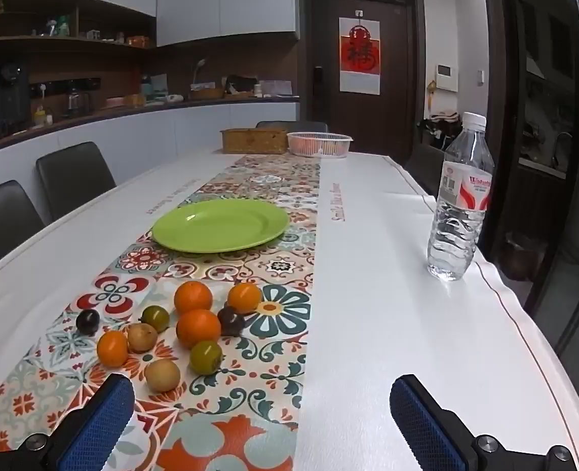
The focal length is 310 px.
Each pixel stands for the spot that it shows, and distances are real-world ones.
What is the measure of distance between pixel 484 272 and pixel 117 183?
1.624 meters

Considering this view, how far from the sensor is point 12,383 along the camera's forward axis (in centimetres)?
18.4

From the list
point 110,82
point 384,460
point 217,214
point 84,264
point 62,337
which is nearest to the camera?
point 384,460

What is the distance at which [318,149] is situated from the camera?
1134 millimetres

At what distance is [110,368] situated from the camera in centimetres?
22.4

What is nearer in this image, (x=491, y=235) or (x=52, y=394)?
(x=52, y=394)

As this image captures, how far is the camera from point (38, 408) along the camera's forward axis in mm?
169

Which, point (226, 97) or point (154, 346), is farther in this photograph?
point (226, 97)

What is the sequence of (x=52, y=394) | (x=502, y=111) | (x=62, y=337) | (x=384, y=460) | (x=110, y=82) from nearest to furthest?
(x=384, y=460)
(x=52, y=394)
(x=62, y=337)
(x=502, y=111)
(x=110, y=82)

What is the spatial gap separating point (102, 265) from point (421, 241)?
0.505 m

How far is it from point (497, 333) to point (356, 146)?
240.1cm

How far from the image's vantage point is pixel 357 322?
301 mm

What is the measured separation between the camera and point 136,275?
370 millimetres

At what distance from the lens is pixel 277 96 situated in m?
2.128

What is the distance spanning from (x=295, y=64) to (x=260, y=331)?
2293 mm

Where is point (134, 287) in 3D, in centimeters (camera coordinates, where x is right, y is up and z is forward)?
(-19.0, -5.9, 34.6)

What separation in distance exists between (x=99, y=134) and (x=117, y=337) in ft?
4.720

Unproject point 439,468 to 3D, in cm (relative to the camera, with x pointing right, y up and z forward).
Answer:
(4.3, -6.0, 6.0)

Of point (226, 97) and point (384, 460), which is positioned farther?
point (226, 97)

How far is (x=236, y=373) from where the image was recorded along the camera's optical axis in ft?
0.771

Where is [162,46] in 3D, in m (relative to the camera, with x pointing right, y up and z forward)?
(-0.871, 1.426, 1.850)

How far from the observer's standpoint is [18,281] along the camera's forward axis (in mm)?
349

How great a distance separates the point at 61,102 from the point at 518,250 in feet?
9.750
